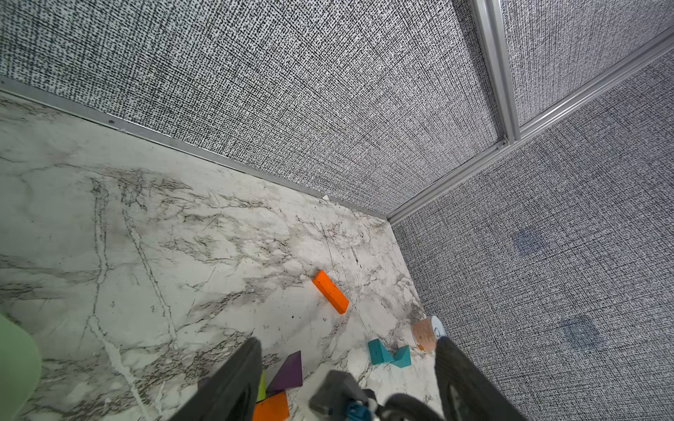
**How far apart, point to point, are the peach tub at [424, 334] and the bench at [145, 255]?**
60.4 cm

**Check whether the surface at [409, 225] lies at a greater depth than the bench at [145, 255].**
Yes

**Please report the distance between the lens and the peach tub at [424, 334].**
60.8 cm

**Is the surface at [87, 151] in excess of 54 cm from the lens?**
No

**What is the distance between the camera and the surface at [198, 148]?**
40.7 cm

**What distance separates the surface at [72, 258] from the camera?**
23.2 cm

